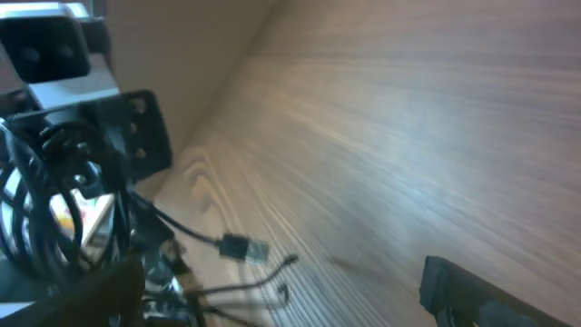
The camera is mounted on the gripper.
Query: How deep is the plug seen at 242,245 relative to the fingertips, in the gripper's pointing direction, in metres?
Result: about 0.067 m
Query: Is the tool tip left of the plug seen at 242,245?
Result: no
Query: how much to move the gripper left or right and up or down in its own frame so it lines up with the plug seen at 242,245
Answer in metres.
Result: 0.027 m left / 0.047 m down
